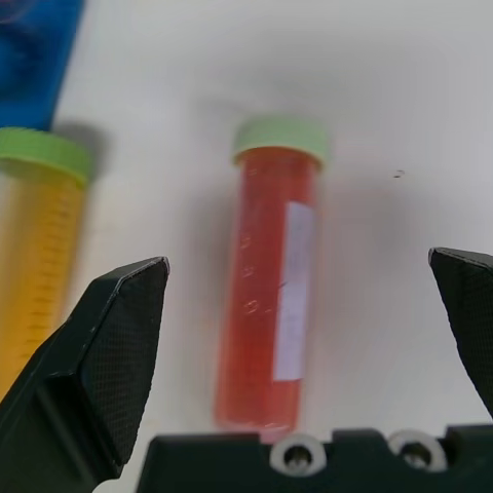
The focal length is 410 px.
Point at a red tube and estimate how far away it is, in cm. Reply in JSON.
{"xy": [268, 299], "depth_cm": 13.2}
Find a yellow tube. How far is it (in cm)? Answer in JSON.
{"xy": [22, 278], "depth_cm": 14.1}
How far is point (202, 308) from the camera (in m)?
0.15
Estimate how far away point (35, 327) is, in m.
0.14
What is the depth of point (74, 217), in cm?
15.6
